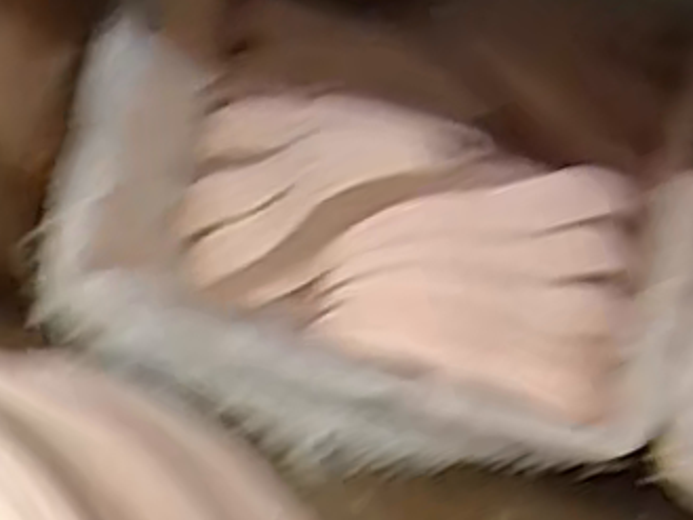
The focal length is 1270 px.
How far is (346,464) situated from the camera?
975mm

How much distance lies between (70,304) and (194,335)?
9.6 centimetres

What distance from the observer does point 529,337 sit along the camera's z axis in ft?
3.37

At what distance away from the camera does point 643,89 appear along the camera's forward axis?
99.2cm

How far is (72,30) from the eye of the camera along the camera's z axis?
1134 millimetres

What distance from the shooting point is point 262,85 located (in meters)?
1.19

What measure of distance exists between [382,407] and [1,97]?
0.43 m

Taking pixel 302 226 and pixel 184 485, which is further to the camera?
pixel 302 226

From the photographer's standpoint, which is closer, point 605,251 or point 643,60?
point 643,60

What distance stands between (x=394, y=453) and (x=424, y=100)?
1.055 ft

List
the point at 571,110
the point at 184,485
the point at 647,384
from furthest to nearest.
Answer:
1. the point at 571,110
2. the point at 647,384
3. the point at 184,485

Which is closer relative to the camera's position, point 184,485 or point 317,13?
point 184,485

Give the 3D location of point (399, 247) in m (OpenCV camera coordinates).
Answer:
(0.044, -0.010, 1.050)

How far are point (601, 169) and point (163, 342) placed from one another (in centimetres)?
38.6

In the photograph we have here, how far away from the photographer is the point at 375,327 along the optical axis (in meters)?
1.06

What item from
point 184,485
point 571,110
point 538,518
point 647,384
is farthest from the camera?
point 538,518

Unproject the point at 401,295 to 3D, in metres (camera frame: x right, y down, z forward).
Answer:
(0.046, 0.030, 1.054)

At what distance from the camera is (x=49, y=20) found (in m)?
1.13

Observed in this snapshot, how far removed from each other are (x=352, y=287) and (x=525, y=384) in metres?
0.17

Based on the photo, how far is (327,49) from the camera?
1149 millimetres

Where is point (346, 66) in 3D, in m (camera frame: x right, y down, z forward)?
(0.001, -0.170, 1.146)

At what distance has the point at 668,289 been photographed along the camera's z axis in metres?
0.92

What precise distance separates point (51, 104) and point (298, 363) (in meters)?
0.35
